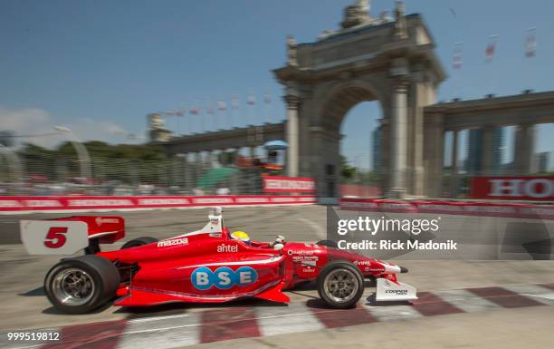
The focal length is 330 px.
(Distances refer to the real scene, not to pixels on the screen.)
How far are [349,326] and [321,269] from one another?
0.77 m

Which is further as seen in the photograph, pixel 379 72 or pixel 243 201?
pixel 379 72

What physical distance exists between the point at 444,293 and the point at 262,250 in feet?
9.20

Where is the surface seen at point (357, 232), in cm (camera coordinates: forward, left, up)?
(663, -161, -116)

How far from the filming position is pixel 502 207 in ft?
28.6

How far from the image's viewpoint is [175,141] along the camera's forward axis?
50.7m

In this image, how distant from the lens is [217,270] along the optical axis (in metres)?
4.27

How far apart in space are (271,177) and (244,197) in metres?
3.00

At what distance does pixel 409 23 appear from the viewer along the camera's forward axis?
2431 centimetres

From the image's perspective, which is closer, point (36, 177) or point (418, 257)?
point (418, 257)

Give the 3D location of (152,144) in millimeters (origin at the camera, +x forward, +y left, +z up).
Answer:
(56250, 21179, 5083)

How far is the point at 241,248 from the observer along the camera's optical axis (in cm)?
452

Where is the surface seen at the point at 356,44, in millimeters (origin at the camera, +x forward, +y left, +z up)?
(26734, -6405, 10468)

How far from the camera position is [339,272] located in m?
4.24

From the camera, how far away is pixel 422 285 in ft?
17.3

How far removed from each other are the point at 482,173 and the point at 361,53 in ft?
41.5

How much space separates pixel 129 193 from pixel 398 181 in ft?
56.0

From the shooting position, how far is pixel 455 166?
2473 cm

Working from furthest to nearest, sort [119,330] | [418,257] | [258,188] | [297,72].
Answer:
[297,72], [258,188], [418,257], [119,330]

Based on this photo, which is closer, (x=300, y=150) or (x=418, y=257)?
(x=418, y=257)

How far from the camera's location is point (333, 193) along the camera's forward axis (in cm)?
3172

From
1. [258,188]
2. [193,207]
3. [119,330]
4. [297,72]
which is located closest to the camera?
[119,330]

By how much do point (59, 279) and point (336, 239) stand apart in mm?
4609
